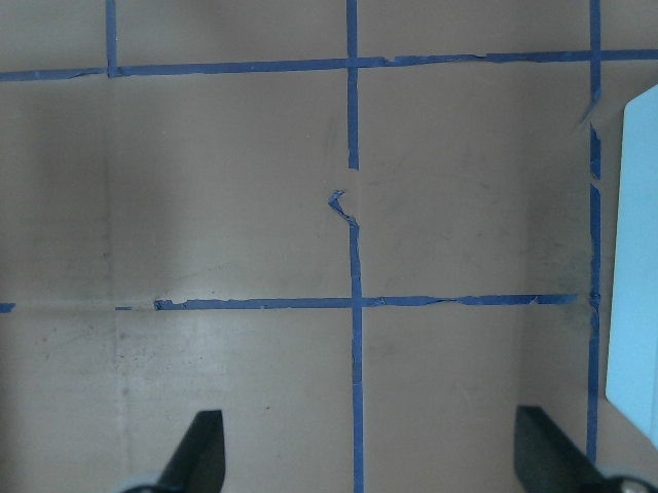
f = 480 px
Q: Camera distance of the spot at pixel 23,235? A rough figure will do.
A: Roughly 0.49 m.
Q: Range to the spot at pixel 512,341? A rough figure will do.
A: The camera is 0.48 m from the spot at pixel 512,341.
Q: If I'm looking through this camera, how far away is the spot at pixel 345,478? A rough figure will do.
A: About 0.50 m.
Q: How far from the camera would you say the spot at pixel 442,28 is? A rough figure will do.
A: Around 0.46 m.
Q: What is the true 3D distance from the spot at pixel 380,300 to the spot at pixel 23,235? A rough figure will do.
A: It comes to 0.38 m.
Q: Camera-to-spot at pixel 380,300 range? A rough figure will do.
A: It's 0.48 m away.
